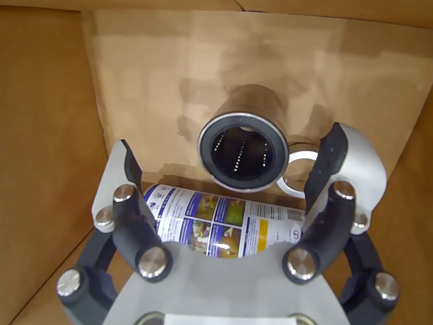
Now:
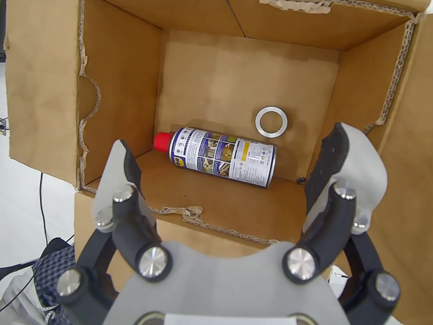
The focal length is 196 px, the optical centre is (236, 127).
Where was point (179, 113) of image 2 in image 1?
[143, 156]
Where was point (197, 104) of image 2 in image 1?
[170, 142]
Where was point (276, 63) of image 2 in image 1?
[312, 62]
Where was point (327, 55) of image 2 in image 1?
[420, 43]
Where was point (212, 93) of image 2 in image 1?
[192, 123]
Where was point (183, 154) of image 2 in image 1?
hidden
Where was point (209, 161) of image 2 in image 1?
hidden
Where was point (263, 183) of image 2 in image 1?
hidden
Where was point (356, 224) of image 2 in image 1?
on the gripper
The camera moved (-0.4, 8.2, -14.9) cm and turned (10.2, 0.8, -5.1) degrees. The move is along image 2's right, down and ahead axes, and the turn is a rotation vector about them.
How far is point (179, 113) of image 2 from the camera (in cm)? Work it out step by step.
Match in image 1: (143, 156)
Lens distortion: small
With the camera's turn undone = (143, 156) rotated by (-10.2, -0.8, 5.1) degrees = (132, 184)
Disparity in y = 184 - 113 = 71 px
Pixels from centre = 184 - 127 = 57 px
Depth = (focal length × move down - pixels from centre × move ahead) / disparity = (196 × 8.2 - 57 × (-14.9)) / 71 = (1607.2 - (-849.3)) / 71 = 2456.5 / 71 = 34.6 cm
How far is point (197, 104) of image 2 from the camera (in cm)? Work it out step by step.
Match in image 1: (170, 142)
Lens distortion: small
With the camera's turn undone = (170, 142) rotated by (-10.2, -0.8, 5.1) degrees = (162, 172)
Disparity in y = 172 - 104 = 68 px
Pixels from centre = 172 - 127 = 45 px
Depth = (focal length × move down - pixels from centre × move ahead) / disparity = (196 × 8.2 - 45 × (-14.9)) / 68 = (1607.2 - (-670.5)) / 68 = 2277.7 / 68 = 33.5 cm
